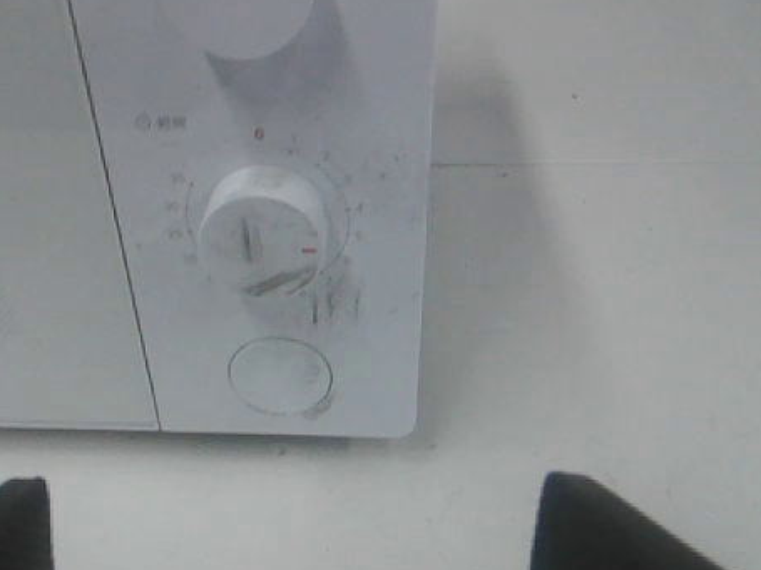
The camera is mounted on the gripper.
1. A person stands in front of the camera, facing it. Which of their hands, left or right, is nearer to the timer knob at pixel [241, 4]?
right
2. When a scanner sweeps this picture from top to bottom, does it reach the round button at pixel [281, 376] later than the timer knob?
yes
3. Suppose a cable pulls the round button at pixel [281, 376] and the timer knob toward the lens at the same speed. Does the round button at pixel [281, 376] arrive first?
no
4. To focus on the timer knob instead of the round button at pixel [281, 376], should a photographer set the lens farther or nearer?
nearer
